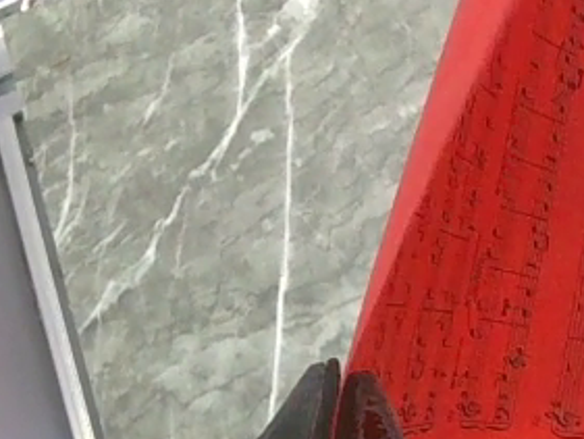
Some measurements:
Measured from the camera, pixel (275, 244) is 34.7 cm away.
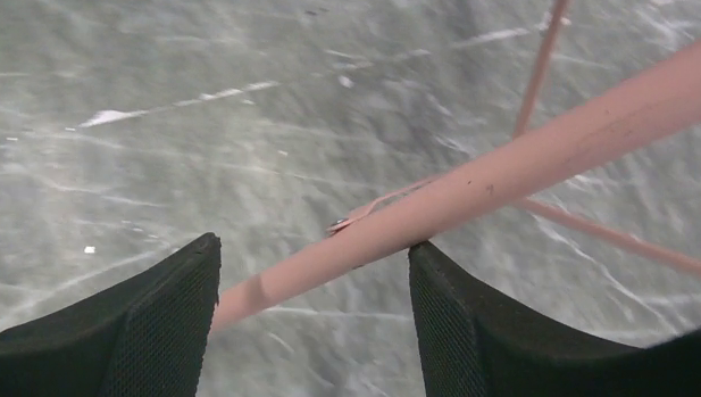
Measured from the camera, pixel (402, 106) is 31.0 cm away.
